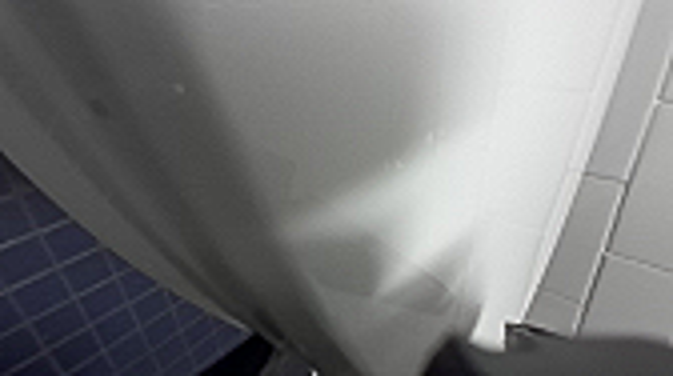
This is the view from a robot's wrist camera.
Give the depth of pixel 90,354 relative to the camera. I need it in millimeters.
I'd say 493 millimeters.
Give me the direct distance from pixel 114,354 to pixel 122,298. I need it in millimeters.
Estimated: 87 millimeters.
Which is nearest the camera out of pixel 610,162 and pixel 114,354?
Looks like pixel 610,162.
